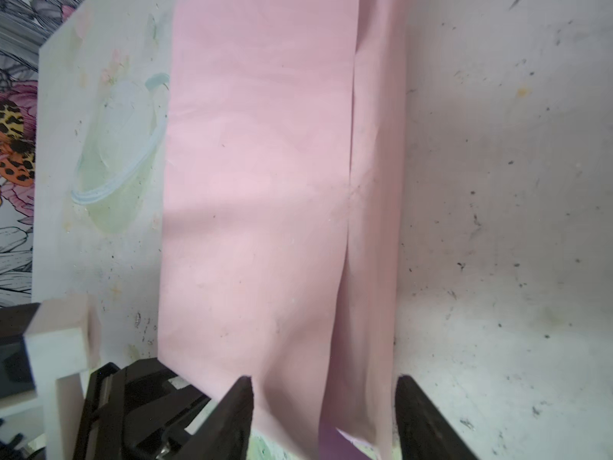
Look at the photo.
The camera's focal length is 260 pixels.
The image puts the surface at x=479, y=305 at a depth of 13.9 centimetres.
The surface at x=576, y=87 sits 12.5 centimetres from the camera.
The surface at x=573, y=164 is at a depth of 12.3 centimetres.
The camera is separated from the surface at x=282, y=26 by 12.1 centimetres.
Relative to the camera, the surface at x=438, y=111 sits at a depth of 15.9 centimetres.
Between the surface at x=496, y=135 and the surface at x=373, y=50, the one that comes first in depth is the surface at x=373, y=50.
